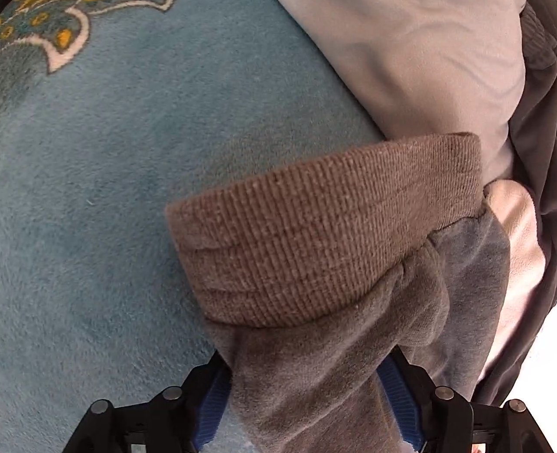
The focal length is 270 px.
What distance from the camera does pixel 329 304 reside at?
78 mm

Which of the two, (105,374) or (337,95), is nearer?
(105,374)

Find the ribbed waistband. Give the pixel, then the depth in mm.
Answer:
(328, 229), 71 mm

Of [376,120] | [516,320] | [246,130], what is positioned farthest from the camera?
[516,320]

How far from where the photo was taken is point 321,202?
0.069 m

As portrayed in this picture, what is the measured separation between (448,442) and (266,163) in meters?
0.114

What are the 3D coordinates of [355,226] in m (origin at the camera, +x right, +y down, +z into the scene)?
(0.022, 0.000, 0.074)

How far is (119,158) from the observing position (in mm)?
84

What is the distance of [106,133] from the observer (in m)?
0.080

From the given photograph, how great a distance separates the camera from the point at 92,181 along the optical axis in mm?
79

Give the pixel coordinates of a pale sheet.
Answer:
(411, 42)

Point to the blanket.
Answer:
[68, 233]

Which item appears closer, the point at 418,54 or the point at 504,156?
the point at 418,54

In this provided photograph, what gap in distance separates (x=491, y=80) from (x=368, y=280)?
0.156 m

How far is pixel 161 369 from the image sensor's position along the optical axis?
92 mm

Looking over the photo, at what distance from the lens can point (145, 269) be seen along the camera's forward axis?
0.297 ft

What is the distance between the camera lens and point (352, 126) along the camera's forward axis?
12.7cm

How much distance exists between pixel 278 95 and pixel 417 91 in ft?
0.267

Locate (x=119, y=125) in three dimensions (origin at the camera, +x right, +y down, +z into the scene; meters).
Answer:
(-0.060, -0.040, 0.083)

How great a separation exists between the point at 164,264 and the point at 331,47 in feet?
0.428
